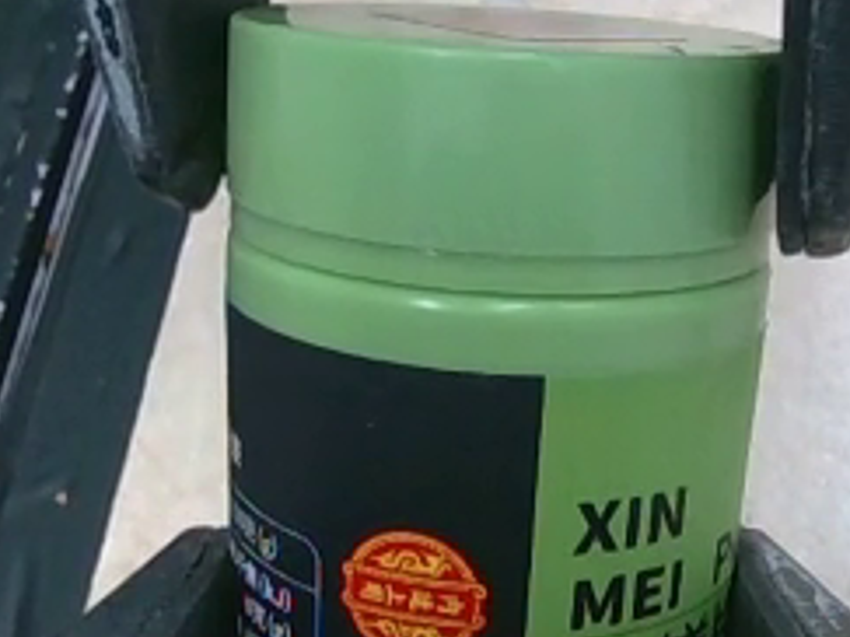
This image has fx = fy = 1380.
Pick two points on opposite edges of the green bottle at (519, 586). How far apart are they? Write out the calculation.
Real size: about 4.3 cm
Endpoints: (243, 586), (725, 586)
Size in the image = 725 - 243 = 482 px
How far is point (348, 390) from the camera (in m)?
0.11
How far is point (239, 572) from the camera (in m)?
0.13
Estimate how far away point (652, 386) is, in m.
0.11
